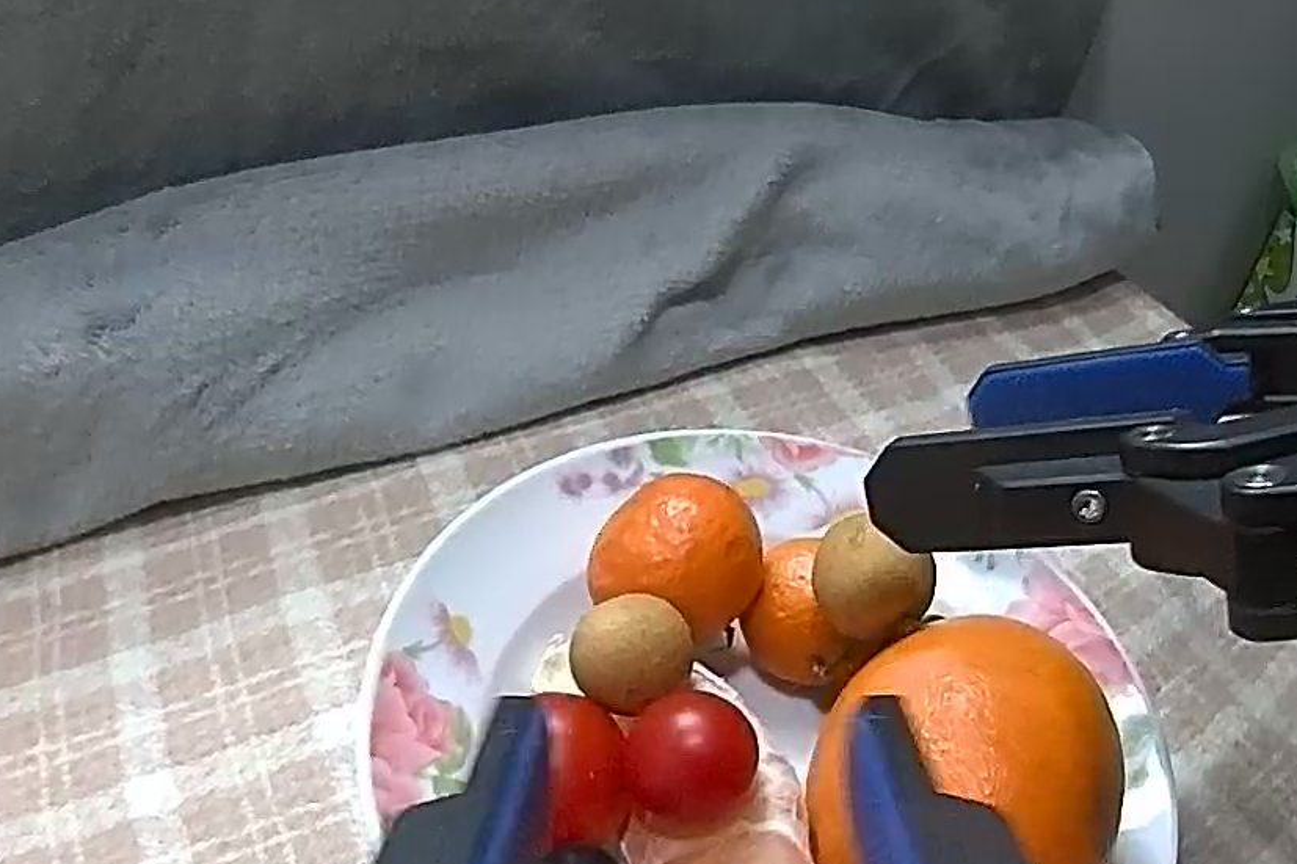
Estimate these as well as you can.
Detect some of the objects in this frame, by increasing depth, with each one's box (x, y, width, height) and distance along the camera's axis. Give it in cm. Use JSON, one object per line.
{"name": "red cherry tomato", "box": [627, 690, 134, 135], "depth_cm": 17.1}
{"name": "red cherry tomato", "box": [538, 695, 94, 156], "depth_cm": 17.3}
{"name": "small brown longan", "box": [569, 593, 127, 122], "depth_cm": 18.6}
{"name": "large orange", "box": [587, 474, 177, 169], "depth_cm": 21.0}

